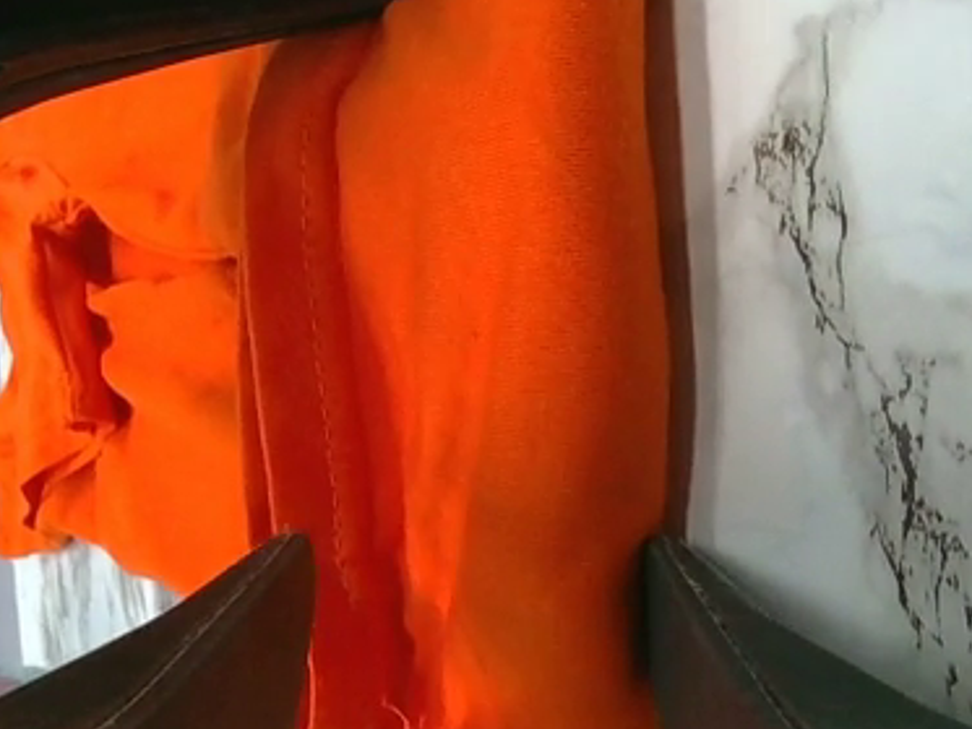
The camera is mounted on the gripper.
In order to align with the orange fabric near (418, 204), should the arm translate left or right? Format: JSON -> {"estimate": "left"}
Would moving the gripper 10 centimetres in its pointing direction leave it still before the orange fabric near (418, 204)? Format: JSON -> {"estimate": false}
